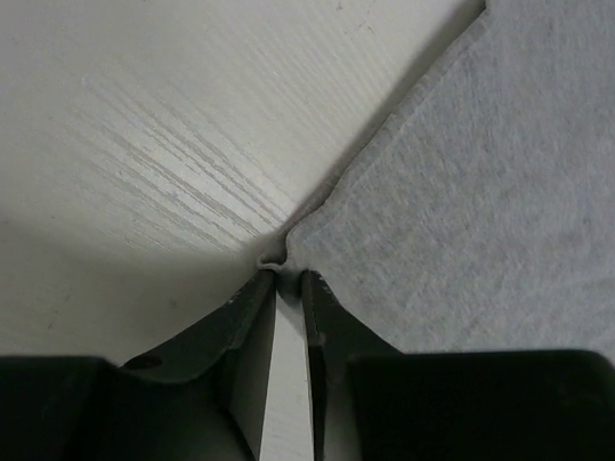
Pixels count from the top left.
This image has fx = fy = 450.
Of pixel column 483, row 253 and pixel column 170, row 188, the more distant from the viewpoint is pixel column 483, row 253.
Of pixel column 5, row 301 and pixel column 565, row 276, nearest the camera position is pixel column 5, row 301.
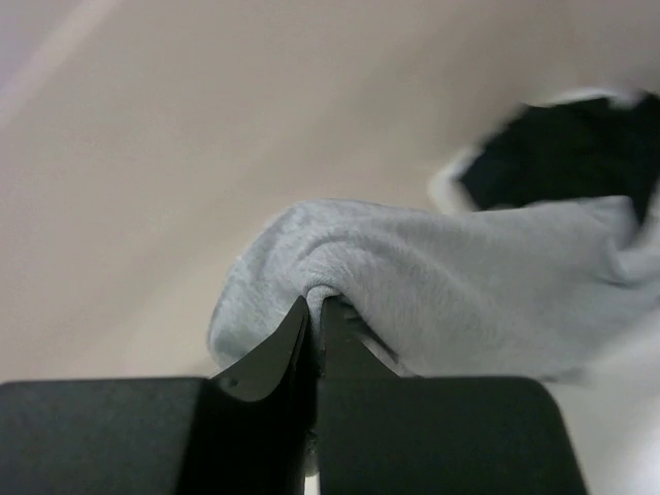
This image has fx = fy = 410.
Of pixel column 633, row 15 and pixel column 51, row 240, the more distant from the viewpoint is pixel column 51, row 240.
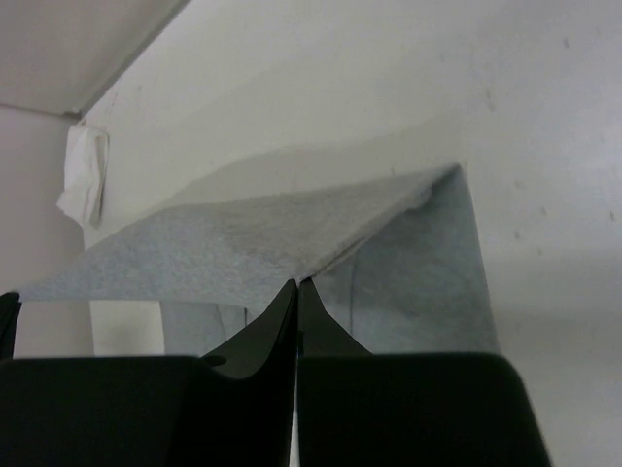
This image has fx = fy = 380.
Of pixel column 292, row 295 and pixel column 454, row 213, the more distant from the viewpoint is pixel column 454, row 213.
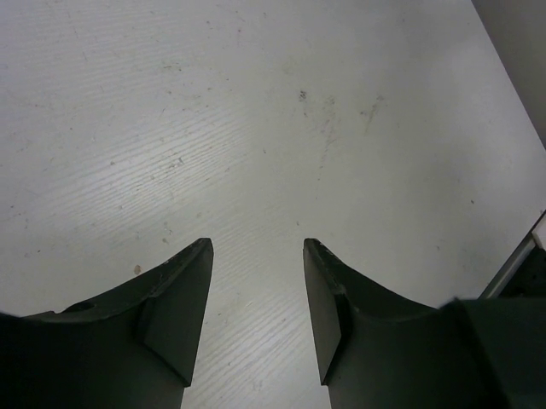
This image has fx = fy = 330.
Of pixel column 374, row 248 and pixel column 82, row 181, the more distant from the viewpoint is pixel column 374, row 248.
